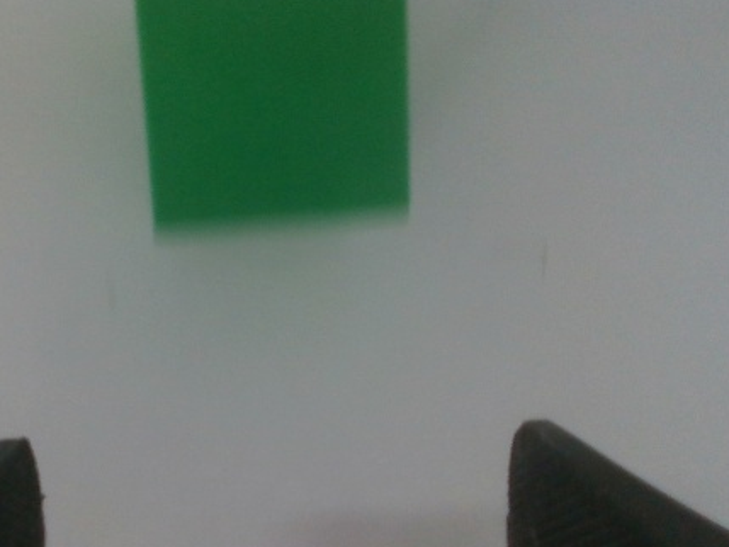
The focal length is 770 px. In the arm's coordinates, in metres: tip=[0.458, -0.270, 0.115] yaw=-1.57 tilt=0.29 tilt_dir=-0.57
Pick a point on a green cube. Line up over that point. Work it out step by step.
Green cube: pixel (271, 62)
Where the gripper would land: (223, 378)
Error right in the picture ≈ 0.007 m
Error up in the picture ≈ 0.073 m
Picture right, in the arm's axes = (cos(yaw), sin(yaw)) = (cos(-1.57), sin(-1.57)) = (0.001, -1.000)
Picture up, in the arm's axes = (-sin(yaw), cos(yaw)) = (1.000, 0.001)
Move = error right × picture right + error up × picture up = 0.007 × (0.001, -1.000) + 0.073 × (1.000, 0.001) = (0.073, -0.007) m
Target = tip + move = (0.458, -0.270) + (0.073, -0.007) = (0.531, -0.277) m
Distance to move = √(0.073² + (-0.007)²) = 0.073 m
Lined up before moving (within 0.02 m)? 0.073 ≥ 0.02, so no
